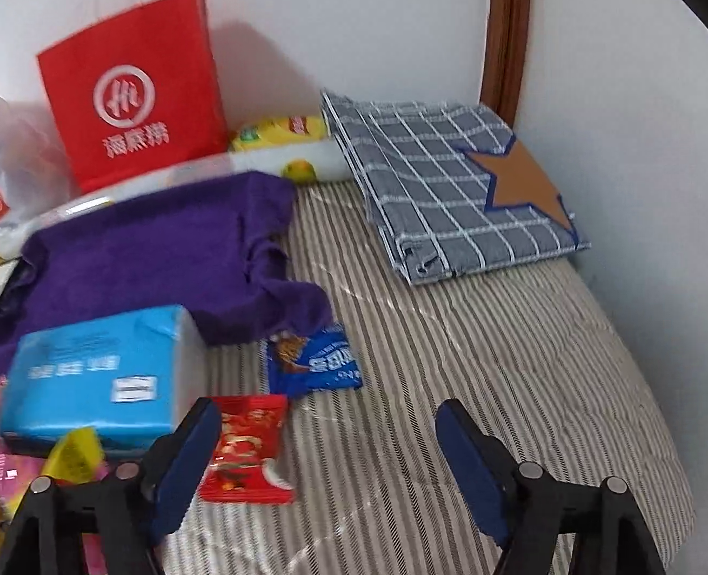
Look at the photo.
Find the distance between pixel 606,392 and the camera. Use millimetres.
216 mm.
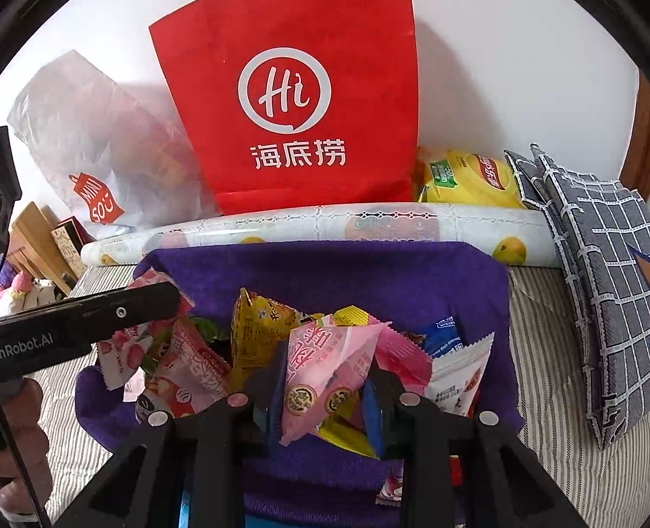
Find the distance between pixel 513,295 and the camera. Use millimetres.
210 mm.
